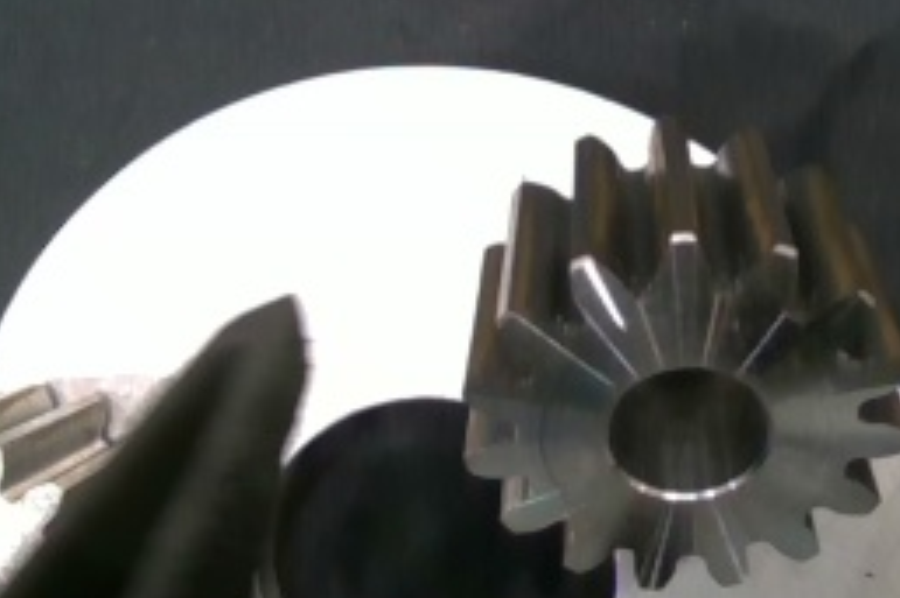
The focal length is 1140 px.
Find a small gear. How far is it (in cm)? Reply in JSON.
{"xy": [691, 361], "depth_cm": 10.9}
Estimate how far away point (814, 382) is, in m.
0.110
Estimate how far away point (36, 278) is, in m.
0.151
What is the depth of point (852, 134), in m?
0.152
